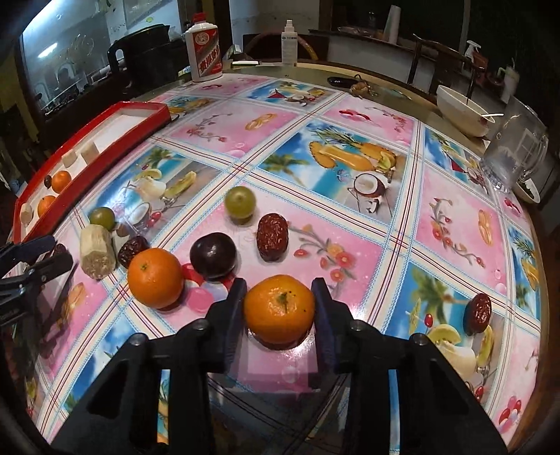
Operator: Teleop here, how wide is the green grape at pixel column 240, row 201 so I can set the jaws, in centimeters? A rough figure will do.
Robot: 2 cm, roughly.
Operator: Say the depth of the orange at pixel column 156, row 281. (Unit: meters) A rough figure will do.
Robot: The orange at pixel column 156, row 281 sits about 0.10 m away.
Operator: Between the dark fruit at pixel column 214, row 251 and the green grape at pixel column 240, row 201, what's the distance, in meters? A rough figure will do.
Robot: Roughly 0.04 m in a straight line.
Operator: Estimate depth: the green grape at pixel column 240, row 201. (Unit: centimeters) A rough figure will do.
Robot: 14 cm.
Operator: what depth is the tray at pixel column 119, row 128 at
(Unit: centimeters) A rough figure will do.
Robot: Close to 27 cm.
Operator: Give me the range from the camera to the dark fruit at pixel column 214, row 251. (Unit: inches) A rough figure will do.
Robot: Maybe 5 in.
